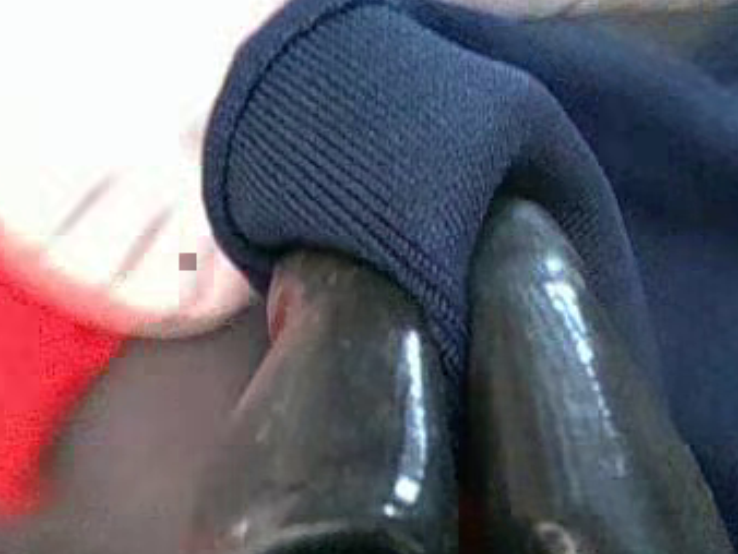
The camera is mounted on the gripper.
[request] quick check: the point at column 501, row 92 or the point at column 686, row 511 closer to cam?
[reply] point at column 686, row 511
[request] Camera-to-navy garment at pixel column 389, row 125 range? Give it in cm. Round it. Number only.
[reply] 7
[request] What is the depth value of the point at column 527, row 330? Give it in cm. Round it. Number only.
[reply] 6
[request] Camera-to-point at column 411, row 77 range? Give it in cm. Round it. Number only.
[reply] 8
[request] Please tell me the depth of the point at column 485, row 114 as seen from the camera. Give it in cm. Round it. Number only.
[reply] 8
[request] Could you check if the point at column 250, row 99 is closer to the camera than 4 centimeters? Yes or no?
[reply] No
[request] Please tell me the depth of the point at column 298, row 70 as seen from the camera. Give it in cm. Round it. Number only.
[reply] 8
